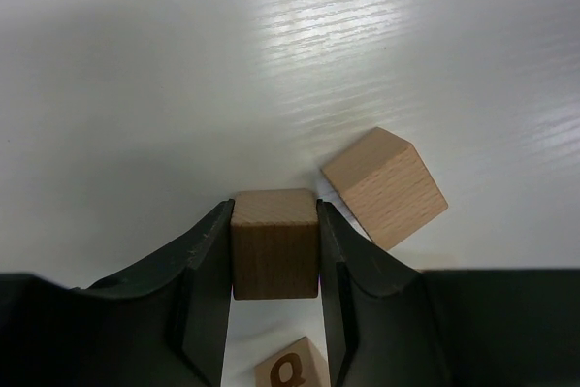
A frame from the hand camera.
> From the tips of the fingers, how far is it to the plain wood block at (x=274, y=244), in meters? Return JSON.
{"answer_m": 0.028}
